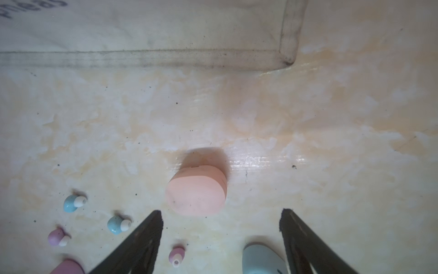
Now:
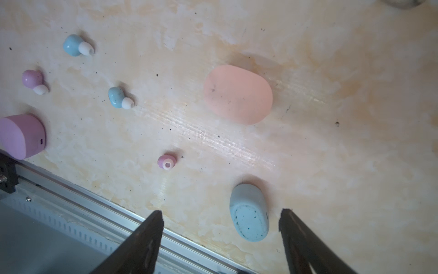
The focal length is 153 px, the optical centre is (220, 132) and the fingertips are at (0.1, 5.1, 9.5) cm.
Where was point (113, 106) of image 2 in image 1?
[115, 233]
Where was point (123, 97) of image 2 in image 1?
[121, 222]
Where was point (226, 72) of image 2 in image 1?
[176, 184]
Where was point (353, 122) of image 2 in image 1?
[307, 159]
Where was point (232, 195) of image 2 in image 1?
[243, 260]
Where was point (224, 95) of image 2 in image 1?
[183, 202]
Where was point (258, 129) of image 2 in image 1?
[233, 199]
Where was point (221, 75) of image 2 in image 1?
[173, 188]
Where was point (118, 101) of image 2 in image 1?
[117, 229]
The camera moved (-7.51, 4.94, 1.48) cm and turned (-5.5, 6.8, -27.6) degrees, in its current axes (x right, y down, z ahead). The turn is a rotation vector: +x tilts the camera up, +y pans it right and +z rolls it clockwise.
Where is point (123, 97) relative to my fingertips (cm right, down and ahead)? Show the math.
Match in image 1: (121, 222)
Lens distortion: small
Corrected for the turn = (121, 222) rotated by (5.5, -6.8, 27.6) degrees = (68, 149)
Disparity in x = 68 − 123 = -55 px
Pixels from centre = 68 − 220 = -152 px
Depth = (focal length × move right − pixels from centre × move ahead) ÷ disparity = (153 × (-7.51) − (-152) × 1.48) ÷ (-55) = (-1149.03 − (-224.96)) ÷ (-55) = -924.07 ÷ (-55) = 16.8 cm
Right of the camera ≈ -10.6 cm
Down from the camera ≈ -3.5 cm
Offset = (right, down, depth) − fingertips = (-10.6, -3.5, 16.8) − (0.1, 5.1, 9.5) = (-10.7, -8.6, 7.3) cm
Between the fingers? no
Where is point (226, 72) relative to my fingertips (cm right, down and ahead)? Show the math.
Match in image 1: (176, 184)
Lens distortion: small
Corrected for the turn = (176, 184) rotated by (5.5, -6.8, 27.6) degrees = (141, 140)
Disparity in x = 141 − 226 = -85 px
Pixels from centre = 141 − 220 = -79 px
Depth = (focal length × move right − pixels from centre × move ahead) ÷ disparity = (153 × (-7.51) − (-79) × 1.48) ÷ (-85) = (-1149.03 − (-116.92)) ÷ (-85) = -1032.11 ÷ (-85) = 12.1 cm
Right of the camera ≈ 0.5 cm
Down from the camera ≈ -4.4 cm
Offset = (right, down, depth) − fingertips = (0.5, -4.4, 12.1) − (0.1, 5.1, 9.5) = (0.4, -9.5, 2.6) cm
Between the fingers? no
